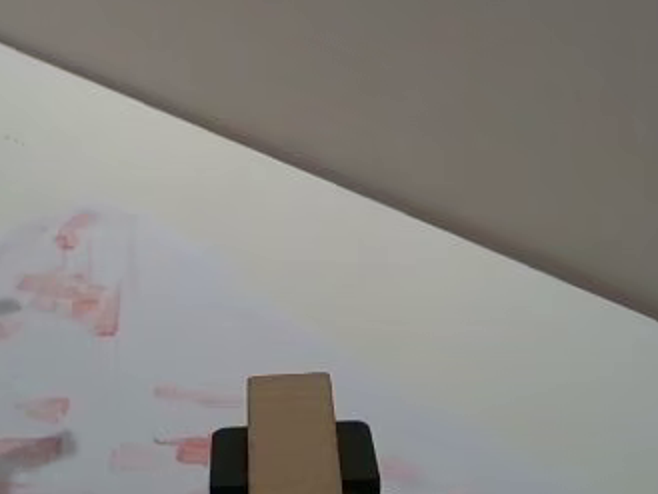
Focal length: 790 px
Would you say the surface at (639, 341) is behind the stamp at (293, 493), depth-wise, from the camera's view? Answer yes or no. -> Yes
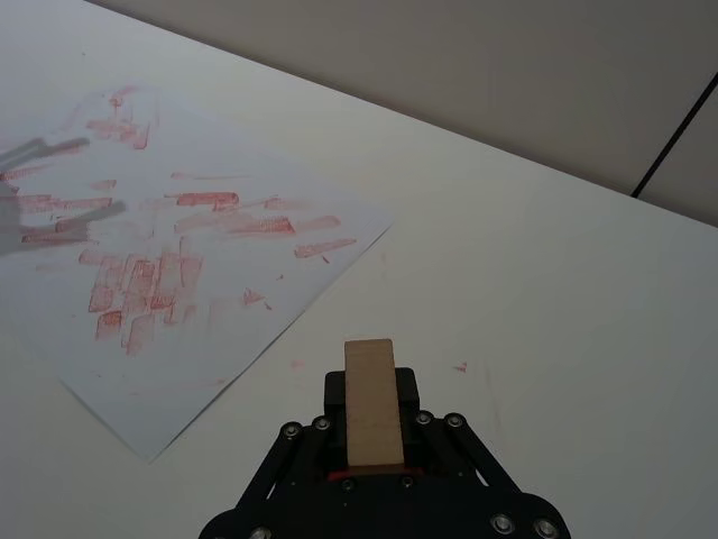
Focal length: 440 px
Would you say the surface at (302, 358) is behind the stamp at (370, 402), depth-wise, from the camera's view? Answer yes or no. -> Yes
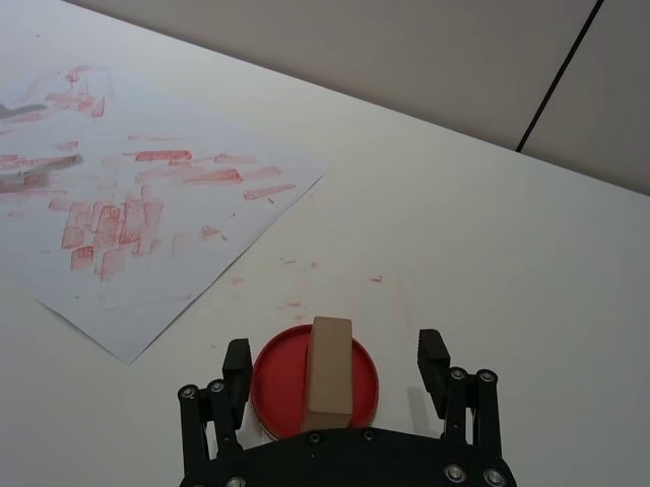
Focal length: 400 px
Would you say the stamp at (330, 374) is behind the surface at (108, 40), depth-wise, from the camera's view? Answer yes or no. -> No
